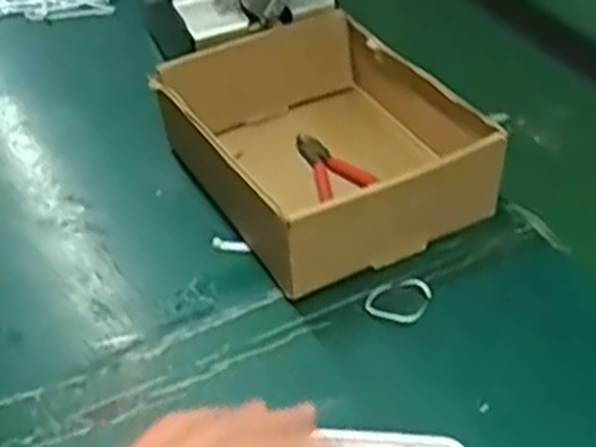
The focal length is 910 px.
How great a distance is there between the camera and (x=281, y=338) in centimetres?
57.2

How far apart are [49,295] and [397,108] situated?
0.310 metres

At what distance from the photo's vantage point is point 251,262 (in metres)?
0.620

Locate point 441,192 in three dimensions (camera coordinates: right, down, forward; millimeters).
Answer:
(94, -20, 602)

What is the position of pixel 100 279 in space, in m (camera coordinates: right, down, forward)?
(-0.134, 0.038, 0.617)

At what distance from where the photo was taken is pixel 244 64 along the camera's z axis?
71.7cm

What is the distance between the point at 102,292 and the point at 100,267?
0.088ft

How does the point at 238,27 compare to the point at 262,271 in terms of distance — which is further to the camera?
the point at 238,27

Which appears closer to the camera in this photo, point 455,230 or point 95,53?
point 455,230

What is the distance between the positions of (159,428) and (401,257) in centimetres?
24.6

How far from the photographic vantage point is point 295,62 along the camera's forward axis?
28.90 inches

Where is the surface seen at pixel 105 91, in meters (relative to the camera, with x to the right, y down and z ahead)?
(-0.168, -0.115, 0.791)

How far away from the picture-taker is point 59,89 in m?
0.812

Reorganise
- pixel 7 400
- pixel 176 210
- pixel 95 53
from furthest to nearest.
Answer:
1. pixel 95 53
2. pixel 176 210
3. pixel 7 400

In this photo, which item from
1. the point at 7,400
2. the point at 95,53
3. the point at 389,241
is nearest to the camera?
the point at 7,400

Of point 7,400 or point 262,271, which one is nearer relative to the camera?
point 7,400

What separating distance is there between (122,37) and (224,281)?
0.338m

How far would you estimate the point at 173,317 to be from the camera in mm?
590

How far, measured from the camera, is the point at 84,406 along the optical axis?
542 mm

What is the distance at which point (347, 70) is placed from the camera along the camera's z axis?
0.756 metres

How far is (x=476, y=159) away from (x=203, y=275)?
0.645ft

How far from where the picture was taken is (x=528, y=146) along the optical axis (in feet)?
2.361

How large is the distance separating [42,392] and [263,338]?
5.42 inches
